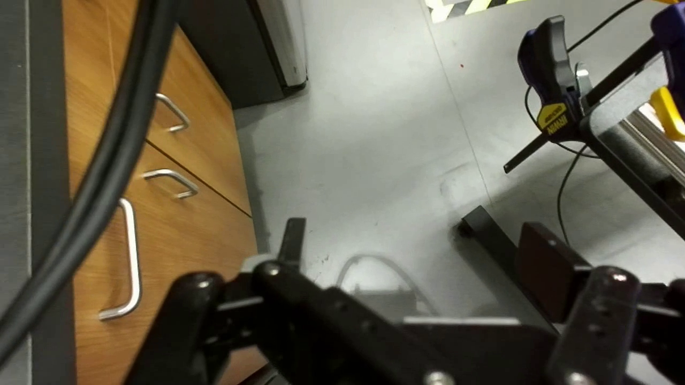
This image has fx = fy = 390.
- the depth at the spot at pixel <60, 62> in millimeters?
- Somewhere near 321 mm.
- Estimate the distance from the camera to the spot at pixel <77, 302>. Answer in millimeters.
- Approximately 294 mm.
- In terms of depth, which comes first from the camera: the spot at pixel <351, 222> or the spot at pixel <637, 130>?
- Going with the spot at pixel <637, 130>.
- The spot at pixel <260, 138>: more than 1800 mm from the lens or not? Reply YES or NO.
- NO.
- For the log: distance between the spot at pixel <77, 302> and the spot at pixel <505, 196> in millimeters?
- 1097 mm or so.
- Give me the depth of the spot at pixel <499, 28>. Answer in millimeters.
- Roughly 1302 mm.
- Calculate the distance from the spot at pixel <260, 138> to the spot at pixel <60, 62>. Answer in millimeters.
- Roughly 948 mm in a straight line.
